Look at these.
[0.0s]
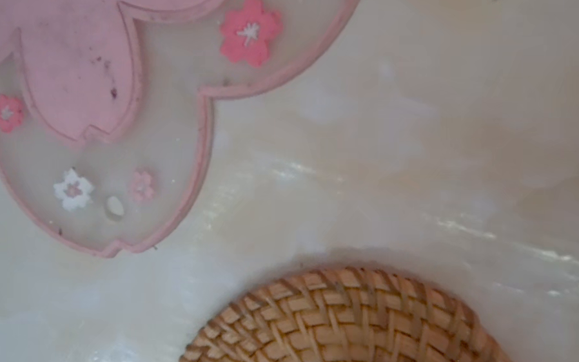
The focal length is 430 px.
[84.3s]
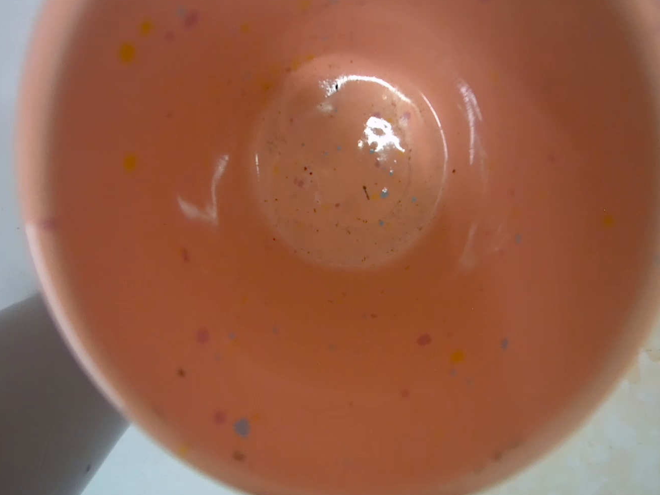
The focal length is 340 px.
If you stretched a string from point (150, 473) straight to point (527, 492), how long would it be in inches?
8.6 inches.
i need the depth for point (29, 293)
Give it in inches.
7.1 inches.
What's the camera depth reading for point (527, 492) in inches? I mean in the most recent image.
8.3 inches.
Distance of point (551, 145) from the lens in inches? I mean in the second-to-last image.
4.0 inches.
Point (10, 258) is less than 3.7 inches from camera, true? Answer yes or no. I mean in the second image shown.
No.
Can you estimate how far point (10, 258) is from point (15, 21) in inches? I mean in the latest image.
4.0 inches.
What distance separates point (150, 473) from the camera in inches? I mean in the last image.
8.0 inches.
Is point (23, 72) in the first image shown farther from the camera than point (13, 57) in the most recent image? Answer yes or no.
No.
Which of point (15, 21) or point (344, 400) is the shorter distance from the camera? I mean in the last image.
Point (344, 400).
